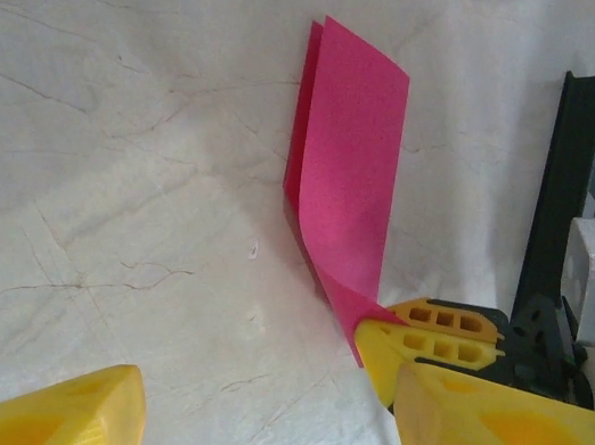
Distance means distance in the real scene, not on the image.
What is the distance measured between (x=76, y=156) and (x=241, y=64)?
0.295ft

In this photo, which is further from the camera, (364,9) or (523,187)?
(523,187)

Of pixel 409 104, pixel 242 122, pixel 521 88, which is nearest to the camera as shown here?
pixel 242 122

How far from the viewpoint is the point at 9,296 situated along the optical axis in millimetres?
152

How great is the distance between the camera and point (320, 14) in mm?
245

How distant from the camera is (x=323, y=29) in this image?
0.807ft

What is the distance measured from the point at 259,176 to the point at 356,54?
100mm

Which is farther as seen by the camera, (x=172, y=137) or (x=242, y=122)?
(x=242, y=122)

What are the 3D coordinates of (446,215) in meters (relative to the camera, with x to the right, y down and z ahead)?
(0.120, -0.006, 0.371)

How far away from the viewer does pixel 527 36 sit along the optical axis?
446mm

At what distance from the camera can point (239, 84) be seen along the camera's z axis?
0.697 feet

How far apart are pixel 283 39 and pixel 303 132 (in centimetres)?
4.9

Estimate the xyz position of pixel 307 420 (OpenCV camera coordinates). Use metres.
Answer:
(0.006, 0.122, 0.277)

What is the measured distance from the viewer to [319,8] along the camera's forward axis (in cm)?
24.4

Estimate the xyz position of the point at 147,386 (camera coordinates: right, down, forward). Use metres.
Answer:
(-0.067, 0.074, 0.196)

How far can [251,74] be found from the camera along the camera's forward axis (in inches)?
8.51

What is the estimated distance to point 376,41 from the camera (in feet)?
0.923

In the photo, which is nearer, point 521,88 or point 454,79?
point 454,79

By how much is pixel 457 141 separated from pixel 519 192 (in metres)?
0.149

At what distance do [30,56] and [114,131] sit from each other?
0.127 feet

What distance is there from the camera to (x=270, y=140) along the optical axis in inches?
9.07

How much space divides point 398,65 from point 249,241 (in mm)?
164

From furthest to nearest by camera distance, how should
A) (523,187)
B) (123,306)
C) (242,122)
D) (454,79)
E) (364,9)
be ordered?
(523,187), (454,79), (364,9), (242,122), (123,306)
